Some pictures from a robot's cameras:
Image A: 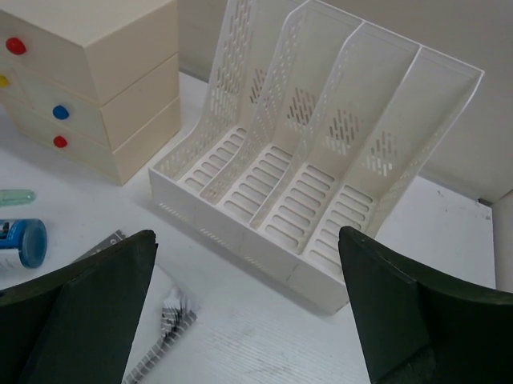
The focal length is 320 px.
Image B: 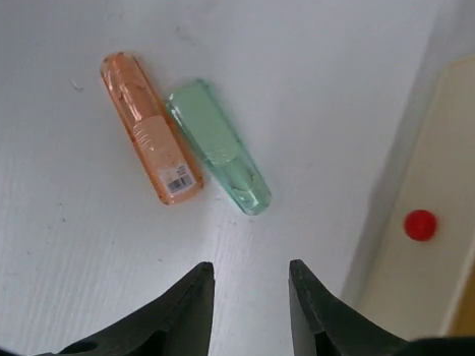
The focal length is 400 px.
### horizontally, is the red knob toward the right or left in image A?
Left

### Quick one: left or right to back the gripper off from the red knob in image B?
Left

